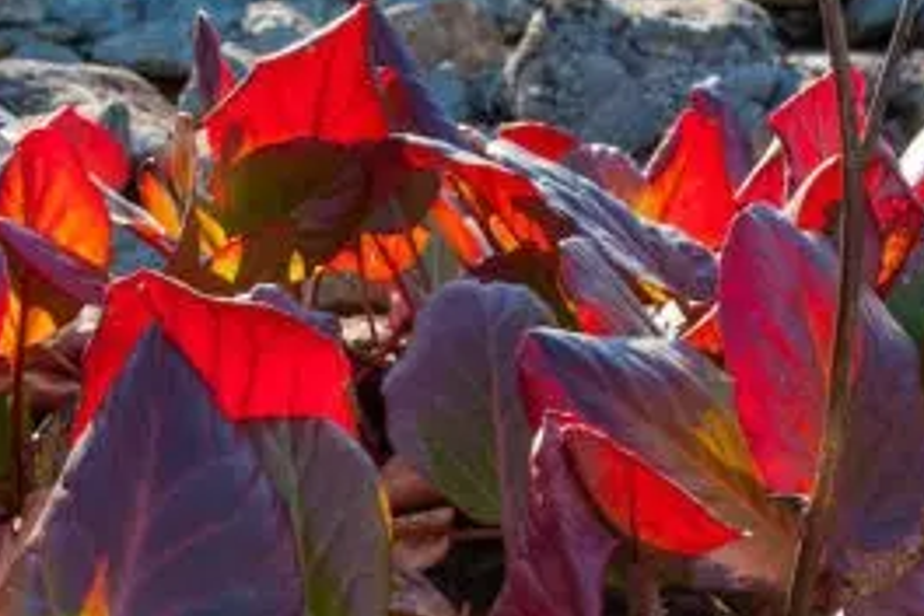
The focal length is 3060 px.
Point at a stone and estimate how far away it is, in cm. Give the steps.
Position in the image: (638, 61)
Opposite edges: (509, 61), (778, 57)
Span in the image = √((778 − 509)² + (61 − 57)²) = 269 px
Actual span ≈ 16.2 cm
Depth = focal length × actual span ÷ span in the image = 3060 × 16.2 ÷ 269 = 184.3 cm
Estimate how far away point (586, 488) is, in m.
0.917
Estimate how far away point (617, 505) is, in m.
0.924
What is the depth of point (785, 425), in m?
0.954
